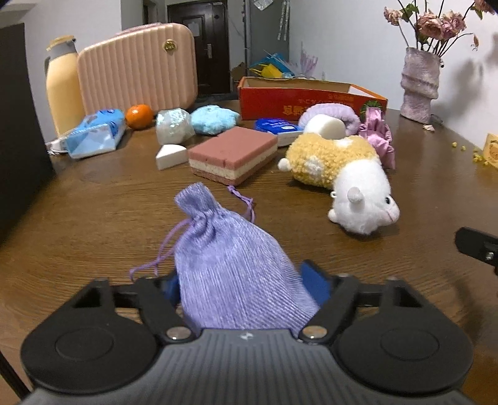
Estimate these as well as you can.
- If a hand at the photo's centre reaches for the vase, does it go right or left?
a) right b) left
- a
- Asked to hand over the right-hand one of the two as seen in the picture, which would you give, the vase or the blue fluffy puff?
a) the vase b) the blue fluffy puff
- a
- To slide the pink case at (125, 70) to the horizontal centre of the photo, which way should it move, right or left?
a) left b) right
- b
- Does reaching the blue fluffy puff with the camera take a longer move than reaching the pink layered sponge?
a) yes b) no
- a
